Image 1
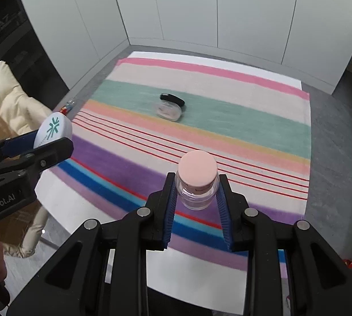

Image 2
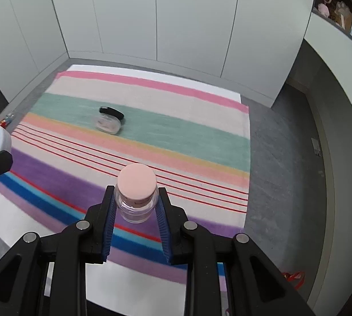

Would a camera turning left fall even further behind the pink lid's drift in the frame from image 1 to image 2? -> no
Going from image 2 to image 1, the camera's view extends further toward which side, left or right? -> left
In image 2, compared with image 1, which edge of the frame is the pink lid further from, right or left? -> right
